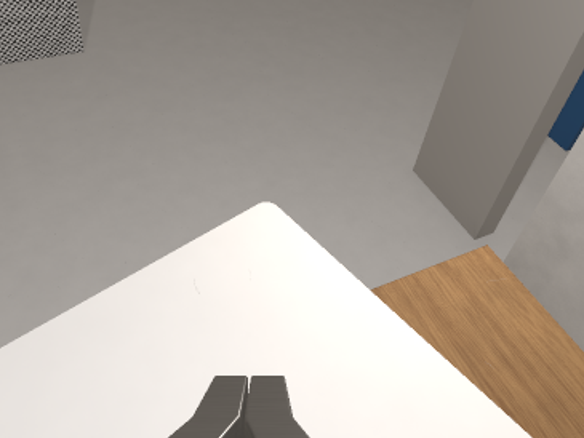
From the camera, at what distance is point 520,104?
136.9cm

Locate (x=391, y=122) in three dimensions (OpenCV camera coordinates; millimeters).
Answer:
(348, -340, 2001)

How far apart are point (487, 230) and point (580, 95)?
2.064ft

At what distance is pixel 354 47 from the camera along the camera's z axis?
2308mm

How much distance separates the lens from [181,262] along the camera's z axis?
645 millimetres

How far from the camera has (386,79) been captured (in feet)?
7.148

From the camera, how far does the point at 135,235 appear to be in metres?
1.543

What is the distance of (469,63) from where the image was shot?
1.479 metres

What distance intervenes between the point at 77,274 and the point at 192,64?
97.6cm

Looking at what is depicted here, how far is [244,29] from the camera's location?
230.4cm

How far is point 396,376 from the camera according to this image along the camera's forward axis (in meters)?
0.583

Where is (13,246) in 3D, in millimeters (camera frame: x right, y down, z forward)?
(-706, 69, 1476)

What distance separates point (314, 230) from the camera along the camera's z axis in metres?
1.626

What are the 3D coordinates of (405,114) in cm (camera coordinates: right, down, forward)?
(40.7, -37.6, 204.2)

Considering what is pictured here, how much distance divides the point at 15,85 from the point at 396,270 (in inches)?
54.30
